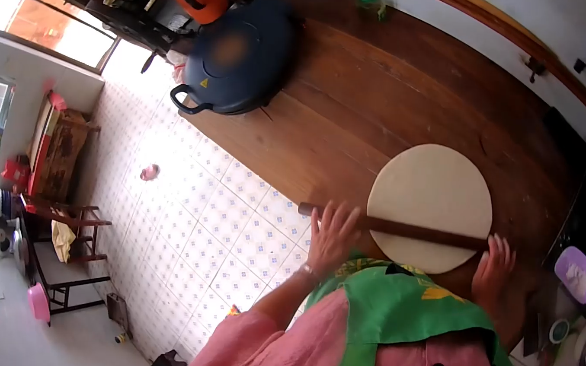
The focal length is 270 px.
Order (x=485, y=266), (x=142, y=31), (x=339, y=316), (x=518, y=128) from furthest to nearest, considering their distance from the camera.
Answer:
(x=142, y=31) > (x=518, y=128) > (x=485, y=266) > (x=339, y=316)

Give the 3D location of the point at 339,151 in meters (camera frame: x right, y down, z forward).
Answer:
(0.105, -0.073, 0.602)

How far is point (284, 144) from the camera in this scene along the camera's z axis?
650 mm

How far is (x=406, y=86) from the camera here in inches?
22.17

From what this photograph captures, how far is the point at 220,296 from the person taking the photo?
1.558m

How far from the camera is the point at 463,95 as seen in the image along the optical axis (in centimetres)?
51.8

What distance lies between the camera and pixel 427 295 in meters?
0.280

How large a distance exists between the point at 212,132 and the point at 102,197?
7.494 feet

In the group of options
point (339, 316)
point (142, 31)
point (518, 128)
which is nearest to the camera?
point (339, 316)

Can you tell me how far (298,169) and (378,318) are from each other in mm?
436

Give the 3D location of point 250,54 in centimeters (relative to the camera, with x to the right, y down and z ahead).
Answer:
(-10.3, -30.3, 57.4)

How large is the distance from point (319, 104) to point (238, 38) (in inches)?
10.50

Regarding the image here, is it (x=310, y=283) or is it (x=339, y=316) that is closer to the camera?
(x=339, y=316)

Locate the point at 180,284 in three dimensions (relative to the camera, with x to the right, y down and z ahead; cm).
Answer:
(-82.6, 72.9, 171.2)

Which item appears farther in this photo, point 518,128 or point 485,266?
point 518,128

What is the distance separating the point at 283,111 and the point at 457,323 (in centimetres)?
59.1

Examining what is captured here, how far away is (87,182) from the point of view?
240.4 cm

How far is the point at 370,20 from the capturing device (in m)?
0.575

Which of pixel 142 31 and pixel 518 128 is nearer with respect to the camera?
pixel 518 128

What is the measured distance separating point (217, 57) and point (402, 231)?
60.6 centimetres

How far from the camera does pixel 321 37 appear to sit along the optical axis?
2.070 ft

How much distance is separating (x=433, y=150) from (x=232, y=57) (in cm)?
51.5

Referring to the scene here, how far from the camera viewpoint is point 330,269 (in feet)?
1.727
